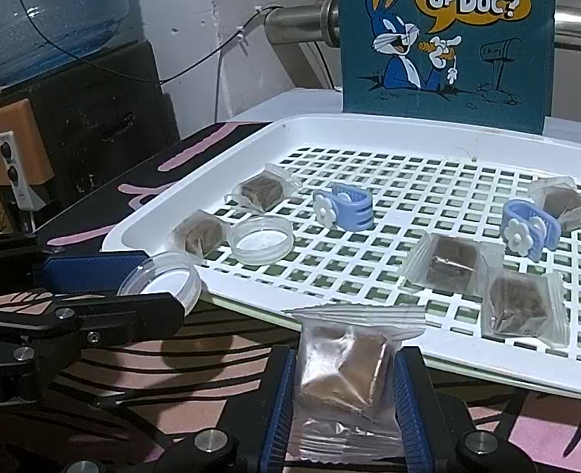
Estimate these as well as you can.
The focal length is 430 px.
Say the depth of the spot at pixel column 379, row 469. Give it in metres.
0.149
Say the depth of the spot at pixel column 0, row 285. Give it in metres.
0.168
Say the depth of the spot at pixel column 40, row 337. Give it in metres.
0.123
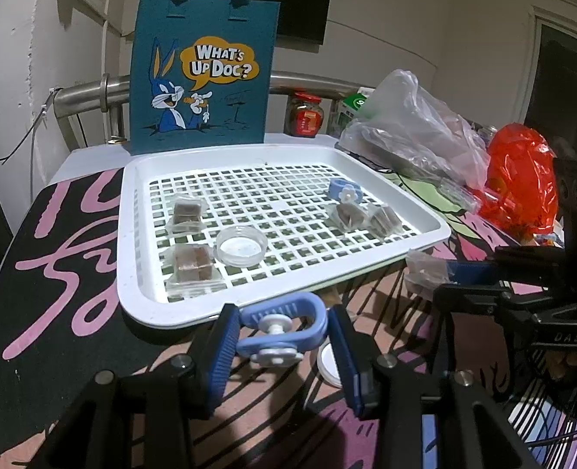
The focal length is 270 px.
Say the depth of the spot at pixel column 183, row 95. Give it in metres.
0.397
Say the depth of the spot at pixel column 470, row 166. Give it in metres.
0.393
Say the depth of the spot at pixel column 206, row 362. Give it in metres.
0.076
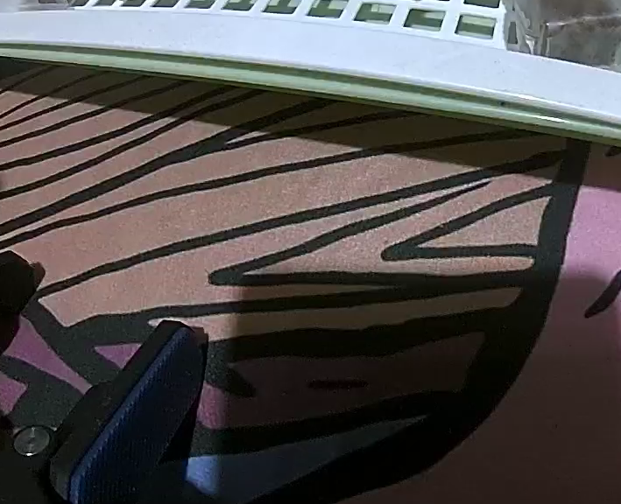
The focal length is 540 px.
Say the depth of the spot at pixel column 314, row 354. Give it in metres.
0.120
Say the depth of the spot at pixel column 324, row 449. Give it in metres.
0.109
Say the depth of the spot at pixel column 608, row 500. Give it in metres.
0.090
